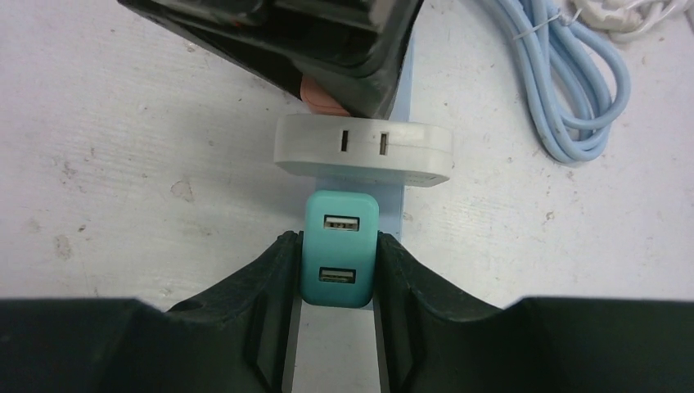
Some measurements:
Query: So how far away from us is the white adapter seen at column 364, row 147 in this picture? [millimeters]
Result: Around 120 millimeters.
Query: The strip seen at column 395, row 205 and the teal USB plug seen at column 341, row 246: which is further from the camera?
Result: The strip.
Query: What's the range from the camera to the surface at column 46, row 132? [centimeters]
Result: Around 17.1 centimeters.
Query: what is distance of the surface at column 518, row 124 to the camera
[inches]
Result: Around 9.3 inches.
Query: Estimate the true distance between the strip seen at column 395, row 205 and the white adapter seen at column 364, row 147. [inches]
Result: Around 2.1 inches.
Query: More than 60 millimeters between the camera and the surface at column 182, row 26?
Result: Yes.
